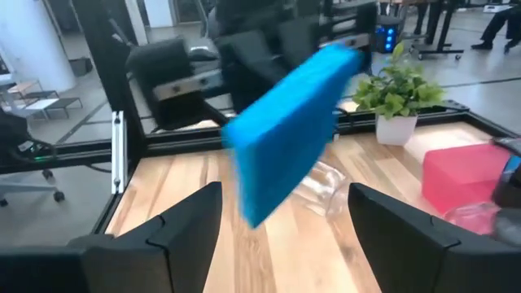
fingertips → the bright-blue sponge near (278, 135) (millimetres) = 24
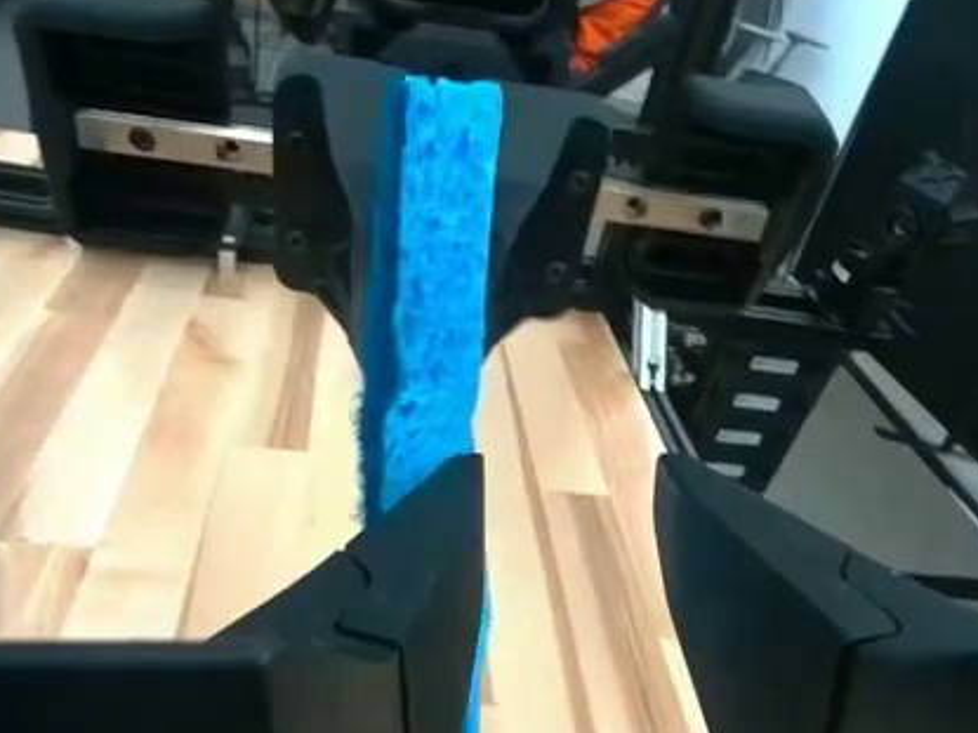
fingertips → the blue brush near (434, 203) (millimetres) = 46
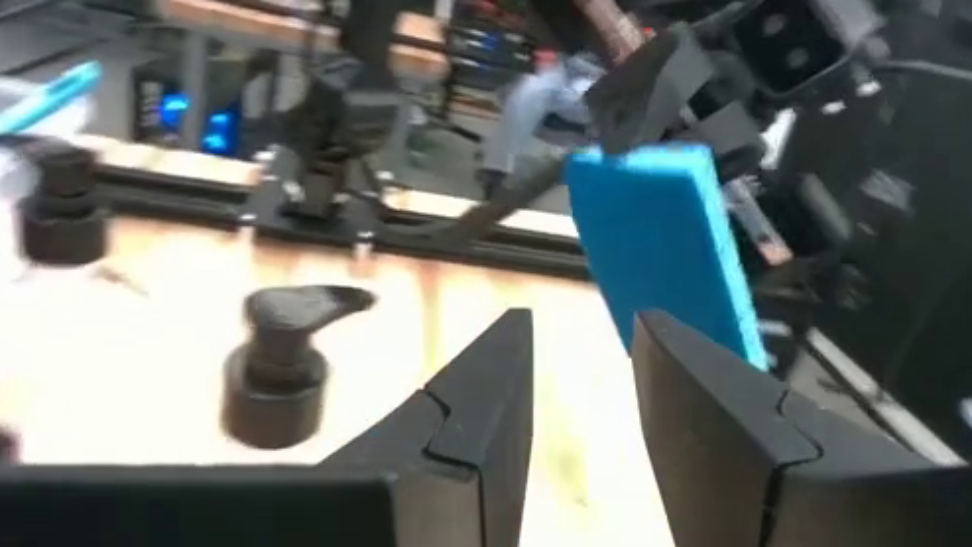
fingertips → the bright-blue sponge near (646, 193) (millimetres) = 116
